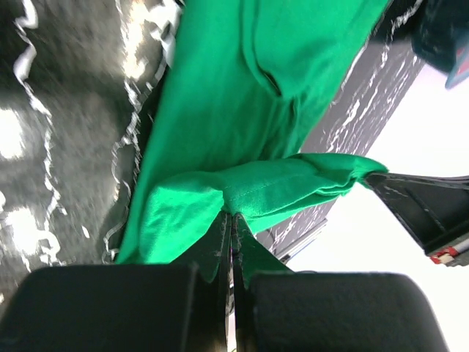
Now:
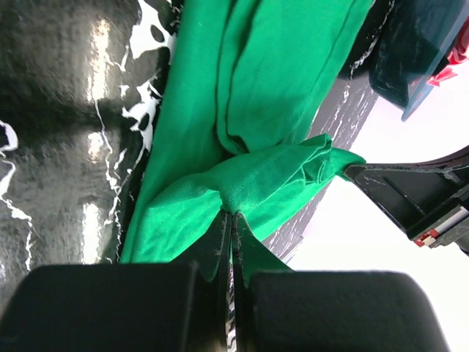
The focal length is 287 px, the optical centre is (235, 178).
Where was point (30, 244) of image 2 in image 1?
[49, 145]
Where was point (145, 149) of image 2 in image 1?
[165, 67]
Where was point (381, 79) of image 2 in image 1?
[427, 42]
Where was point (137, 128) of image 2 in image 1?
[158, 39]
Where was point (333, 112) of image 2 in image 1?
[369, 76]
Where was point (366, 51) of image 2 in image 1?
[410, 7]
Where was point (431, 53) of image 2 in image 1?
out of view
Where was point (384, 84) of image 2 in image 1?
[431, 48]
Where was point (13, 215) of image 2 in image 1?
[33, 107]
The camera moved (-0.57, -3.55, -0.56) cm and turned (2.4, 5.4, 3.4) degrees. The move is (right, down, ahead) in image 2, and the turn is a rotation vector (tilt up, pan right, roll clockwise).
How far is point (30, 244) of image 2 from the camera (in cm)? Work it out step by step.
Same point in image 1: (49, 145)
Lens distortion: small
Without the rotation = (49, 145) rotated by (-2.4, -5.4, -3.4) degrees = (7, 168)
Shift in y = 168 − 244 = -76 px
Pixels from centre = 168 − 178 = -10 px
Depth = (focal length × move down − pixels from centre × move ahead) / shift = (287 × (-3.55) − (-10) × (-0.56)) / (-76) = (-1018.85 − 5.6) / (-76) = -1024.45 / (-76) = 13.5 cm
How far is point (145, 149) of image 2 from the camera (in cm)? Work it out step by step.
Same point in image 1: (165, 67)
Lens distortion: small
Without the rotation = (165, 67) rotated by (-2.4, -5.4, -3.4) degrees = (131, 83)
Shift in y = 83 − 149 = -66 px
Pixels from centre = 83 − 178 = -95 px
Depth = (focal length × move down − pixels from centre × move ahead) / shift = (287 × (-3.55) − (-95) × (-0.56)) / (-66) = (-1018.85 − 53.2) / (-66) = -1072.05 / (-66) = 16.2 cm
